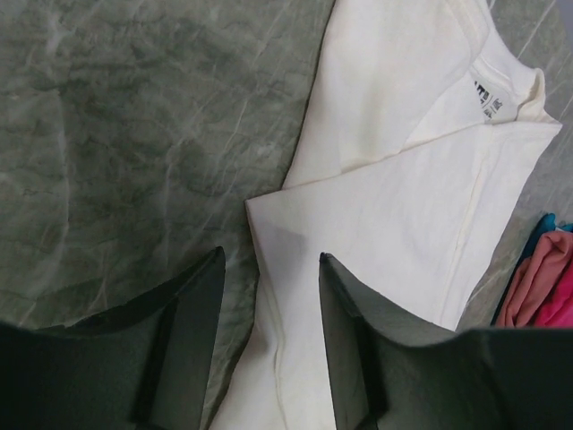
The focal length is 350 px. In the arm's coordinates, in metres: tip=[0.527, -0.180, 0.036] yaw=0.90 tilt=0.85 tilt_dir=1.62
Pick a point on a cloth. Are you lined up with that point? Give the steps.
Cloth: pixel (540, 272)
Going straight down, the gripper lands at: (249, 245)
Offset right in the image ~ 0.403 m
Offset up in the image ~ -0.145 m
Image right, in the arm's axes = (cos(yaw), sin(yaw)) = (cos(0.90), sin(0.90)) = (0.622, 0.783)
Image up, in the arm's axes = (-sin(yaw), cos(yaw)) = (-0.783, 0.622)
Move = offset right * image right + offset up * image up = 0.403 * (0.622, 0.783) + (-0.145) * (-0.783, 0.622) = (0.364, 0.225) m
New position = tip + move = (0.527, -0.180) + (0.364, 0.225) = (0.891, 0.045) m
Length of the move = sqrt(0.364**2 + 0.225**2) = 0.428 m
Lined up (within 0.02 m)? 0.428 >= 0.02, so no
